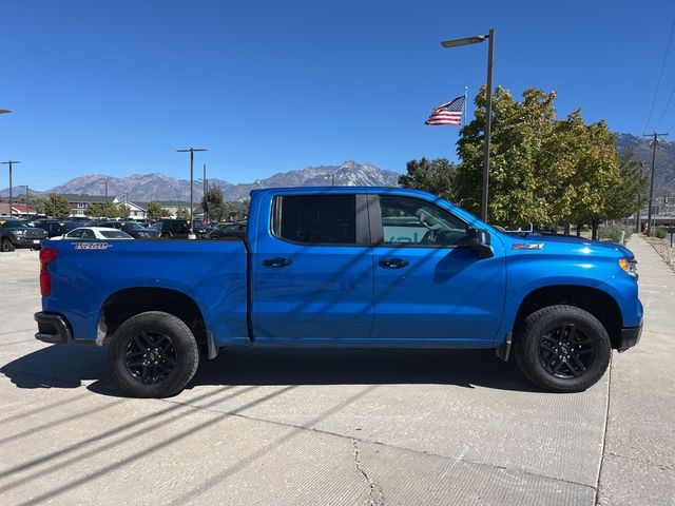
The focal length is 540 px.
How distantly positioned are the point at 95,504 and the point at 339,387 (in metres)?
2.51

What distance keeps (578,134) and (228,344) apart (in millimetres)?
19339

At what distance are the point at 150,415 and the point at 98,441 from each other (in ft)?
1.81

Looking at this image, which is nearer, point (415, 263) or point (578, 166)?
point (415, 263)

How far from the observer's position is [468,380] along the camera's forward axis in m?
5.47

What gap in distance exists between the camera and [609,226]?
48188 millimetres

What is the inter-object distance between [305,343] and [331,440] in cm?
109

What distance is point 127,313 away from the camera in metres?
5.23

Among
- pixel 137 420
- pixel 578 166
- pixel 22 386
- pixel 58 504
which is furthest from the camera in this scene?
pixel 578 166

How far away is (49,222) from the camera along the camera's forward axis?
3650 centimetres

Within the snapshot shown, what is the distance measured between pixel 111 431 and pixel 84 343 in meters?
1.10

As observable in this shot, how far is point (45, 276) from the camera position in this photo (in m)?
4.92

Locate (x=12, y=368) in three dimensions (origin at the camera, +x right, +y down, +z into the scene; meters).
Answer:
(-3.56, 1.26, 5.95)

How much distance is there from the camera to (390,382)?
5379 millimetres

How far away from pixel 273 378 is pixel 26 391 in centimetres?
232

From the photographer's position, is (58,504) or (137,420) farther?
(137,420)

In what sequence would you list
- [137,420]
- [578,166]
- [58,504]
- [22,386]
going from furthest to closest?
1. [578,166]
2. [22,386]
3. [137,420]
4. [58,504]

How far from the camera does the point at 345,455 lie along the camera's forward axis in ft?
12.3

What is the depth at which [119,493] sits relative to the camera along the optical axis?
3.26 meters

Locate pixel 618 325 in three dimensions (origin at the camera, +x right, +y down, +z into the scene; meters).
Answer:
(2.57, 0.66, 4.96)

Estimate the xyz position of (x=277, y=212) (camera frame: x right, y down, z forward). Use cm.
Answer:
(-54, -37, 494)

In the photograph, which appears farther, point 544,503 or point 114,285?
point 114,285

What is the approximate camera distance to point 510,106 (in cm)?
1875
